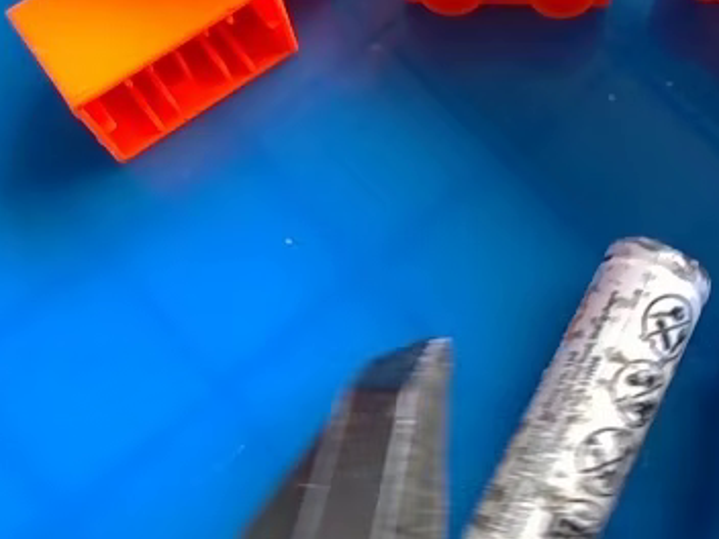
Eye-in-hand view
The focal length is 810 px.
distance camera to the spot at (101, 19) (mm) ... 112
greater camera distance (the spot at (5, 111), the spot at (717, 417)) ... spot at (5, 111)
distance camera to the spot at (481, 431) (mm) ... 103
estimated depth of the spot at (248, 282) (mm) ... 116
